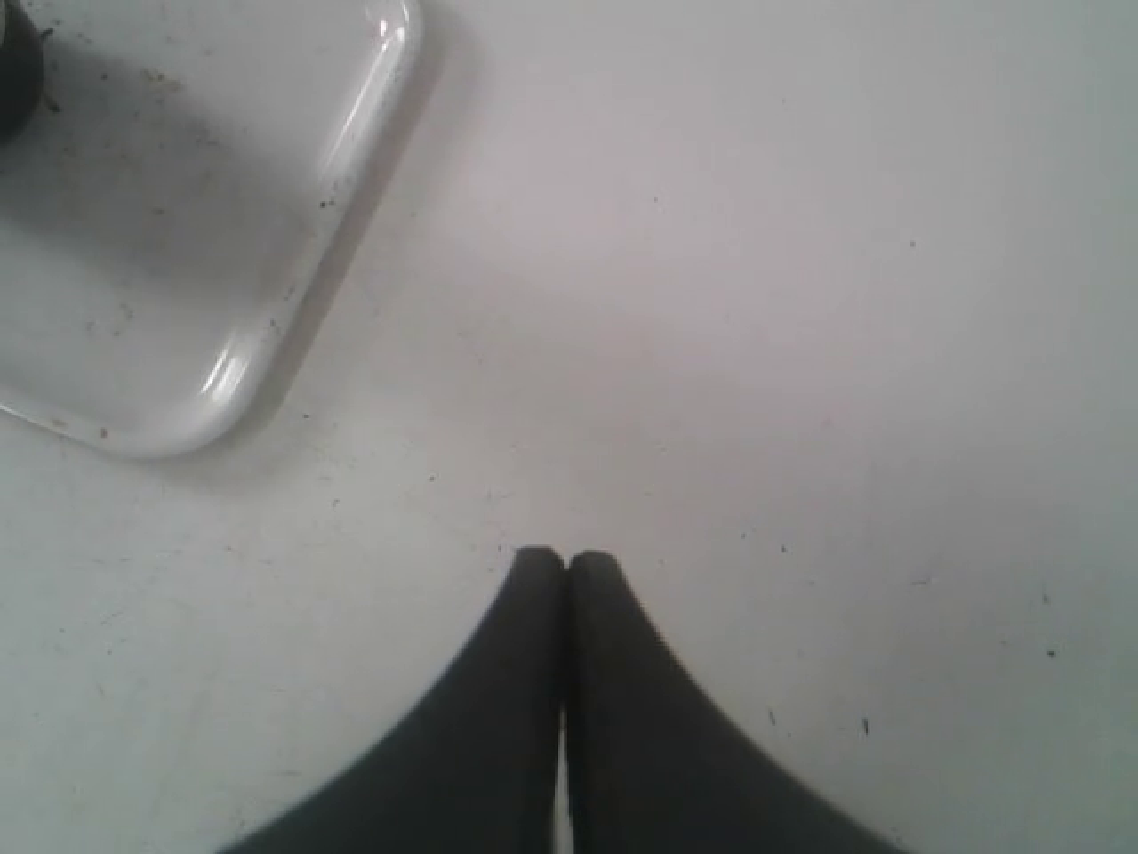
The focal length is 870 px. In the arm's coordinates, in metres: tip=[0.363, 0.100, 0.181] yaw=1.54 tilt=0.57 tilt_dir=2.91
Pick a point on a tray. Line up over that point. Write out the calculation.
Tray: at (180, 178)
Where the gripper would land: (483, 589)
Offset right in the picture ≈ -0.106 m
Offset up in the picture ≈ 0.133 m
Picture right, in the arm's axes = (cos(yaw), sin(yaw)) = (cos(1.54), sin(1.54)) = (0.031, 1.000)
Picture up, in the arm's axes = (-sin(yaw), cos(yaw)) = (-1.000, 0.031)
Move = offset right × picture right + offset up × picture up = -0.106 × (0.031, 1.000) + 0.133 × (-1.000, 0.031) = (-0.136, -0.102) m
Target = tip + move = (0.363, 0.100) + (-0.136, -0.102) = (0.227, -0.002) m
Length of the move = √((-0.136)² + (-0.102)²) = 0.170 m
Lined up before the move (within 0.02 m)? 0.170 ≥ 0.02, so no
